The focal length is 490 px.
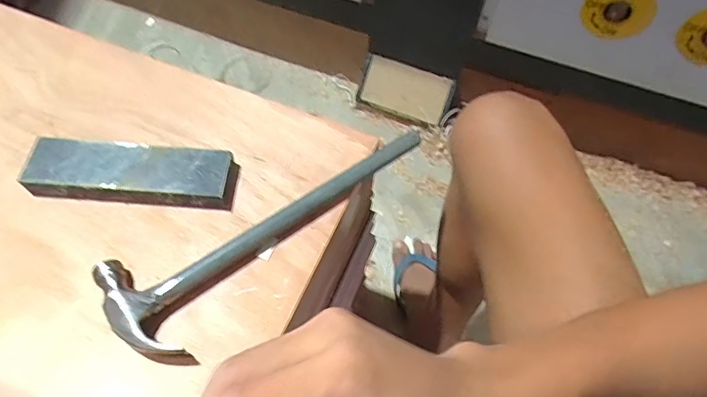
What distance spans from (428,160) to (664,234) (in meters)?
0.510

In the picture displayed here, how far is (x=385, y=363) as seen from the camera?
21.1 centimetres

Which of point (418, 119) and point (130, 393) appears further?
point (418, 119)

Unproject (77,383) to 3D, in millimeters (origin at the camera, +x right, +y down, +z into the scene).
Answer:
(-215, 144, 378)

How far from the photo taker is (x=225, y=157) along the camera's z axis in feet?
1.495

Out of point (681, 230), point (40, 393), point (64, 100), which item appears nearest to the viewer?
point (40, 393)

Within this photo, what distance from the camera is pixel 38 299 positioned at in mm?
409

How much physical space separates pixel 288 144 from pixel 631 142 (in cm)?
84.0

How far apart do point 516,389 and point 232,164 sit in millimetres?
333

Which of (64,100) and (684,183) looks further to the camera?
(684,183)

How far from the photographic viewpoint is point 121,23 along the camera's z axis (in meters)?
1.281

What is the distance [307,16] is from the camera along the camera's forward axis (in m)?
1.101

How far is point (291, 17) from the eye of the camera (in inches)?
44.08

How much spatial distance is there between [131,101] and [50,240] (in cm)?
16.4

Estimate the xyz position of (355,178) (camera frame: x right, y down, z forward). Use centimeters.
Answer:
(0.1, -1.9, 45.7)

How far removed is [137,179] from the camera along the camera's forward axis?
444 millimetres

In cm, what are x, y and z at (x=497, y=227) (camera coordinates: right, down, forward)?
(13.1, 2.7, 44.2)

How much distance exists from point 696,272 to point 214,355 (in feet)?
3.216

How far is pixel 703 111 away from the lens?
2.977ft

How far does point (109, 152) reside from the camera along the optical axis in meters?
0.461

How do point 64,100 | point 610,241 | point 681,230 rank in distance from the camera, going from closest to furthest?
point 610,241 → point 64,100 → point 681,230

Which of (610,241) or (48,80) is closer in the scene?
(610,241)

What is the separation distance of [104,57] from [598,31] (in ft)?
2.551
